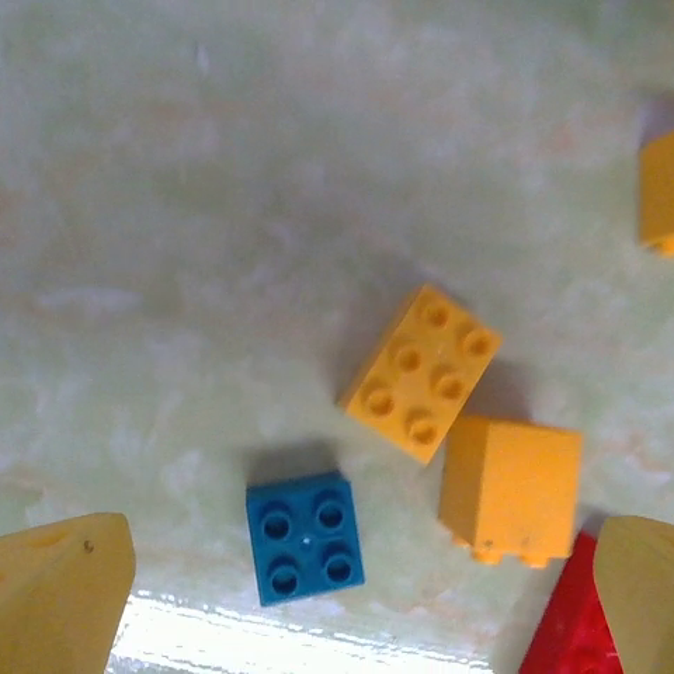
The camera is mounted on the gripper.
To get the yellow brick seen at (x=407, y=393) sliding away from the blue brick seen at (x=302, y=520), which side of it do I hit, right or left, camera view?

left

Reading this image like a line of Arabic text, which would you reach first, the blue brick seen at (x=302, y=520) or the yellow brick seen at (x=407, y=393)?

the yellow brick

